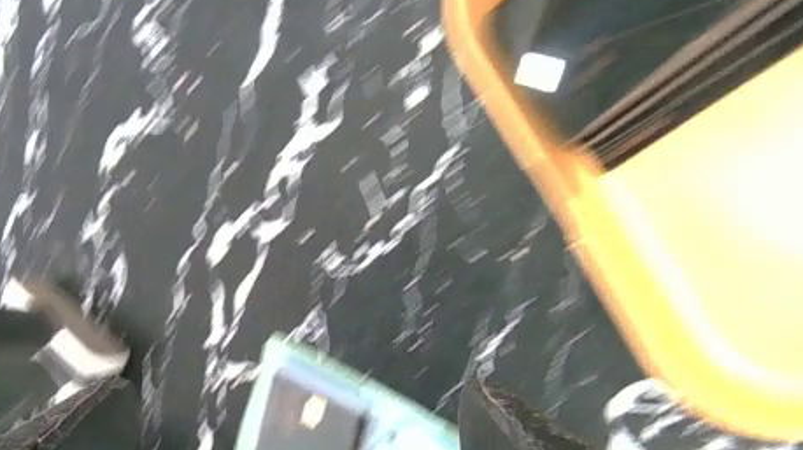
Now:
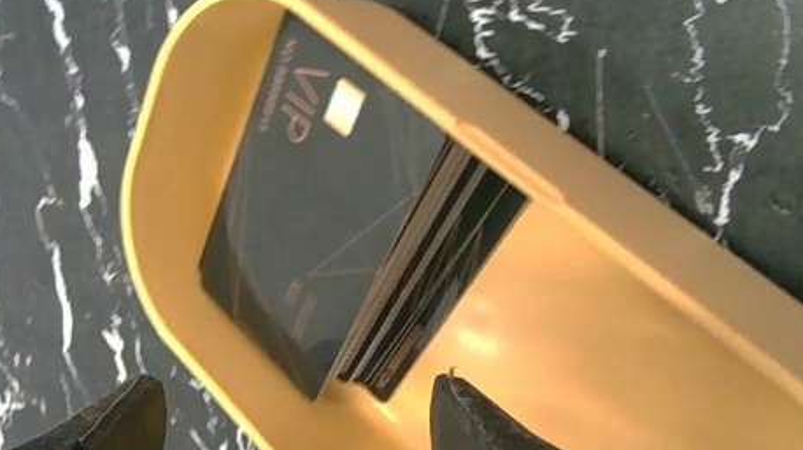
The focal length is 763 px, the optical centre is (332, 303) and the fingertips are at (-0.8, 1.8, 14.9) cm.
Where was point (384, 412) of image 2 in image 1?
[602, 183]
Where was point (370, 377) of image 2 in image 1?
[607, 146]
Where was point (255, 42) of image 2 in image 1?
out of view
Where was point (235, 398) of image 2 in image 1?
[500, 115]
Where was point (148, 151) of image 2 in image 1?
out of view
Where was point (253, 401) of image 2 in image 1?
[511, 126]
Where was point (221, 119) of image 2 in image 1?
out of view
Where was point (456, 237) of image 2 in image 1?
[753, 42]
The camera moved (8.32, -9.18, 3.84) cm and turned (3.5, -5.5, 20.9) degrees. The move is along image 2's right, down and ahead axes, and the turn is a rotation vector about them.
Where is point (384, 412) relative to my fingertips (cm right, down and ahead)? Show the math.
Same point in image 1: (602, 183)
Lens distortion: small
With the camera's turn undone = (602, 183) rotated by (-3.5, 5.5, -20.9) degrees = (627, 122)
Parallax in y = 122 - 412 = -290 px
Pixels from centre = 122 - 303 = -181 px
Depth = (focal length * move down - pixels from centre * move ahead) / parallax = (763 * (-9.18) - (-181) * 3.84) / (-290) = (-7004.34 - (-695.04)) / (-290) = -6309.3 / (-290) = 21.8 cm
Right of the camera = (x - centre x) * depth / focal length = (384 - 332) * 21.8 / 763 = 1.5 cm
Down from the camera = (y - centre y) * depth / focal length = (412 - 303) * 21.8 / 763 = 3.1 cm
From the fingertips = (right, down, depth) - fingertips = (1.5, 3.1, 21.8) - (-0.8, 1.8, 14.9) = (2.3, 1.3, 6.9) cm
Would closing now pinch that exact spot? no
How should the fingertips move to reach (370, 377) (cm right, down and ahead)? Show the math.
Same point in image 1: (607, 146)
Lens distortion: small
With the camera's turn undone = (607, 146) rotated by (-3.5, 5.5, -20.9) degrees = (618, 86)
Parallax in y = 86 - 377 = -291 px
Pixels from centre = 86 - 303 = -217 px
Depth = (focal length * move down - pixels from centre * move ahead) / parallax = (763 * (-9.18) - (-217) * 3.84) / (-291) = (-7004.34 - (-833.28)) / (-291) = -6171.06 / (-291) = 21.2 cm
Right of the camera = (x - centre x) * depth / focal length = (370 - 332) * 21.2 / 763 = 1.1 cm
Down from the camera = (y - centre y) * depth / focal length = (377 - 303) * 21.2 / 763 = 2.1 cm
From the fingertips = (right, down, depth) - fingertips = (1.1, 2.1, 21.2) - (-0.8, 1.8, 14.9) = (1.9, 0.3, 6.3) cm
Would closing now pinch that exact spot? no
